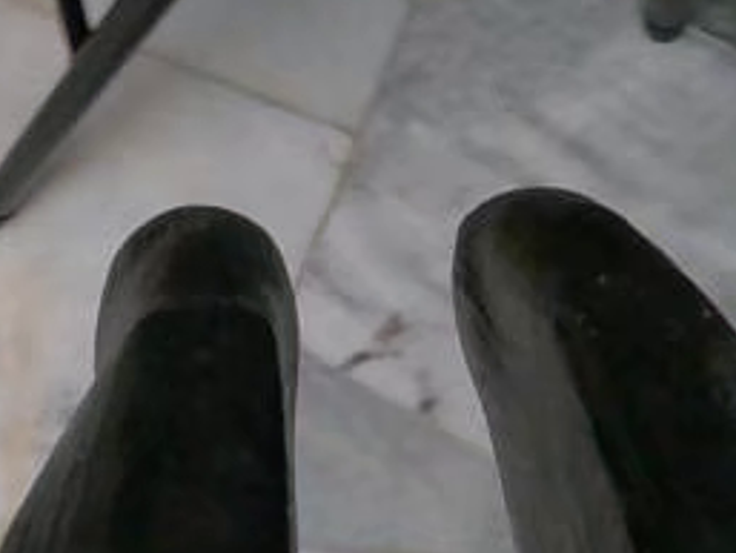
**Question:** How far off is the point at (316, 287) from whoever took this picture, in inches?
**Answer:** 27.5 inches, roughly.

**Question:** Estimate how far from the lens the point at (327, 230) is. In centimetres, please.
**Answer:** The depth is 70.7 centimetres.

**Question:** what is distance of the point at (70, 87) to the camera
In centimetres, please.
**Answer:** Approximately 51.4 centimetres.

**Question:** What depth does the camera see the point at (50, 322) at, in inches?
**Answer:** 26.8 inches or so.

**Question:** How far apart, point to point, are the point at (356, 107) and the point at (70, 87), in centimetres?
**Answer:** About 24.7 centimetres, straight-line.

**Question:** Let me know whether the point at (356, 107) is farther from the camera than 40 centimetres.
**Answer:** yes

